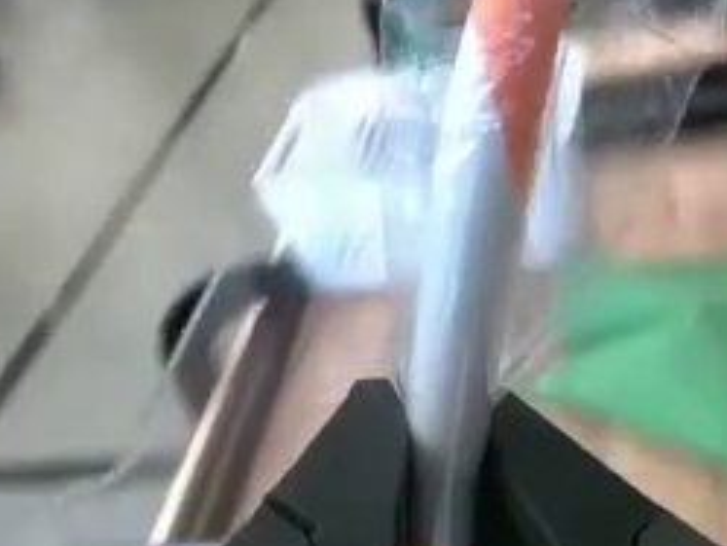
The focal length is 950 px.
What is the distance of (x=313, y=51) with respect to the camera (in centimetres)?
352.0

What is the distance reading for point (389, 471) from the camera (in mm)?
83

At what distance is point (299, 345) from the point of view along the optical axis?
572 mm

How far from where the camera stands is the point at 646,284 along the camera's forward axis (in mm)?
469

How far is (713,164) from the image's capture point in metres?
0.599

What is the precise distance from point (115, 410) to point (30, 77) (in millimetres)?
2733

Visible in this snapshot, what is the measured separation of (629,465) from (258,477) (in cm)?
18.7

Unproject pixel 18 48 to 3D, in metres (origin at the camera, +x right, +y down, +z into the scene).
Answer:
(-1.754, -1.143, 4.784)

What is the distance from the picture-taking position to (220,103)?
3378 millimetres

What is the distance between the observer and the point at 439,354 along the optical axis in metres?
0.094

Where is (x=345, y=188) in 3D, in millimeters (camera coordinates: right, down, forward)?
(-10, -48, 542)

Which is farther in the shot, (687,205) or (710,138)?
(710,138)

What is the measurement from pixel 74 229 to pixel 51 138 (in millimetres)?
867

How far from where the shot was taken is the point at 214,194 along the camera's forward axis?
2822 mm

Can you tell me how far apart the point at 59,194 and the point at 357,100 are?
107.26 inches

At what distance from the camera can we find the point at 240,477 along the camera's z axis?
0.493 metres

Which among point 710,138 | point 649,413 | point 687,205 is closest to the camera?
point 649,413

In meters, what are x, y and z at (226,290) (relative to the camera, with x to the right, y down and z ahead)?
(-0.085, 0.011, 0.581)

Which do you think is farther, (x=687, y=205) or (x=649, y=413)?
(x=687, y=205)

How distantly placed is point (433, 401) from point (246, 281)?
0.497 meters

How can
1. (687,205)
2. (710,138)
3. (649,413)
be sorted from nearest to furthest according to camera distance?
1. (649,413)
2. (687,205)
3. (710,138)
